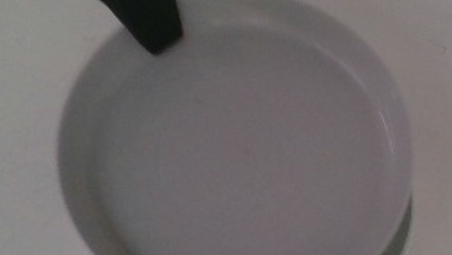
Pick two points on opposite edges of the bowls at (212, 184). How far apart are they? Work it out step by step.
Physical size ≈ 19.5 cm
Edge pixels: (91, 252), (395, 85)
Apparent size = √((395 - 91)² + (252 - 85)²) = 347 px
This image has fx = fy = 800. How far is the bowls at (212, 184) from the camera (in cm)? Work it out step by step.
Depth = focal length · physical size / apparent size = 800 · 19.5 / 347 = 45.0 cm
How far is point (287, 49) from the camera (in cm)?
49.6
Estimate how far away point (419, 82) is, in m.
0.514
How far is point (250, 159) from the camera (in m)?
0.474
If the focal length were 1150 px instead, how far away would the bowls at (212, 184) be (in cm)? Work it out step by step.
Depth = focal length · physical size / apparent size = 1150 · 19.5 / 347 = 64.6 cm
